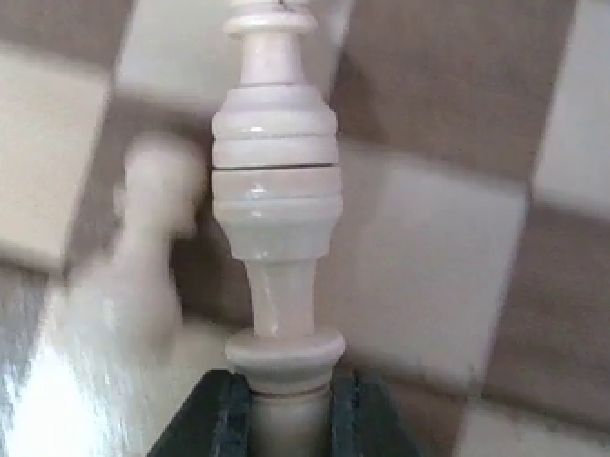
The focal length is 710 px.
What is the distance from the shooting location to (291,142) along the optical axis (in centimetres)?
8.5

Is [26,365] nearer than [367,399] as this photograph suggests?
No

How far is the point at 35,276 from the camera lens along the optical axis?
10.3 cm

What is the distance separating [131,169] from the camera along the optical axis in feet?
0.293

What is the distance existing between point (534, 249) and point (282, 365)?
0.129ft

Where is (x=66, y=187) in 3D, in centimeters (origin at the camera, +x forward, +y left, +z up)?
(10.2, 3.5, 0.6)

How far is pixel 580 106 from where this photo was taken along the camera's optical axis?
0.324 feet

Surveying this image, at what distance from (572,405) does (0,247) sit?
8.4 cm

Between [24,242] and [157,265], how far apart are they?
24 mm

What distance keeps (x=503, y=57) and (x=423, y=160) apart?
0.018m

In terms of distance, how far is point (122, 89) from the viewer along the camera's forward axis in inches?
3.97

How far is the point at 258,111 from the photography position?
0.086 metres

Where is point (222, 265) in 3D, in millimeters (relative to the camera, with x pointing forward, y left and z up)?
(101, 12, -5)

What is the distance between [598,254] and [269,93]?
5.1 centimetres

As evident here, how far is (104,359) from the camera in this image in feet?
0.337

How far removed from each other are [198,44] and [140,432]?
0.056m

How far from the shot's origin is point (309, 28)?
0.291 feet

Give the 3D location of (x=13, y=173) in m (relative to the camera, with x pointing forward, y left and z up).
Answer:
(0.102, 0.043, 0.008)

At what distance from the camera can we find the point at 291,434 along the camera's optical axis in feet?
0.292
